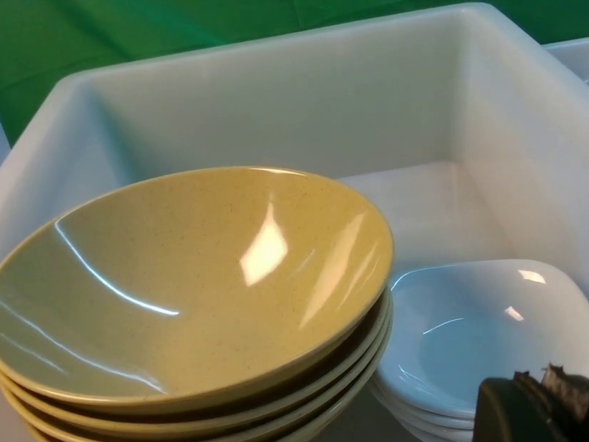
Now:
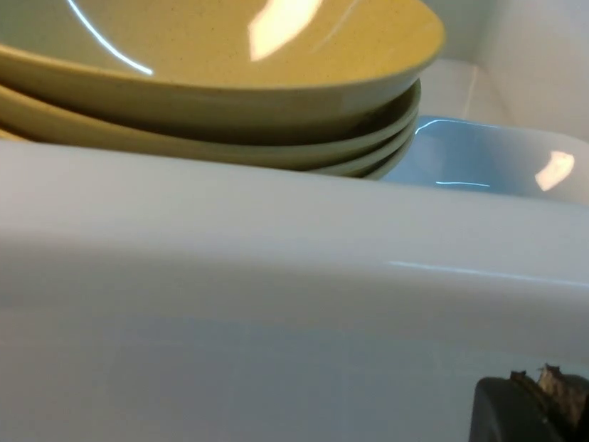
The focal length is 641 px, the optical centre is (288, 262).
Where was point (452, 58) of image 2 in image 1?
[430, 161]
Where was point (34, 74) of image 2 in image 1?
[98, 422]
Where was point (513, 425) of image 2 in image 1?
on the gripper
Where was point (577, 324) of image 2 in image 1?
out of view
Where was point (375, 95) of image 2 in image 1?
[343, 345]
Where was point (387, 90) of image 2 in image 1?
[350, 337]
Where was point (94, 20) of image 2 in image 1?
[123, 284]
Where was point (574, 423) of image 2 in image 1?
on the gripper
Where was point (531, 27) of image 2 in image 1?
[484, 129]
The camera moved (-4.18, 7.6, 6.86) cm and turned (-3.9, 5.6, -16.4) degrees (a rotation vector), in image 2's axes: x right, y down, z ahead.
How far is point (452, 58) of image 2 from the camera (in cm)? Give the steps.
Match in image 1: (430, 161)
Lens distortion: small
Without the rotation = (430, 161) rotated by (3.9, -5.6, 16.4) degrees = (396, 154)
Parallax in y = 154 - 58 = 96 px
Pixels from centre = 154 - 262 = -108 px
Depth = (focal length × move down - pixels from centre × move ahead) / parallax = (641 × 7.6 - (-108) × 6.86) / 96 = (4871.6 - (-740.88)) / 96 = 5612.48 / 96 = 58.5 cm
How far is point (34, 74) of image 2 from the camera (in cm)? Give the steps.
Match in image 1: (98, 422)
Lens distortion: small
Without the rotation = (98, 422) rotated by (3.9, -5.6, 16.4) degrees = (-2, 312)
Parallax in y = 312 - 74 = 238 px
Pixels from centre = 312 - 262 = 50 px
Depth = (focal length × move down - pixels from centre × move ahead) / parallax = (641 × 7.6 - 50 × 6.86) / 238 = (4871.6 - 343) / 238 = 4528.6 / 238 = 19.0 cm
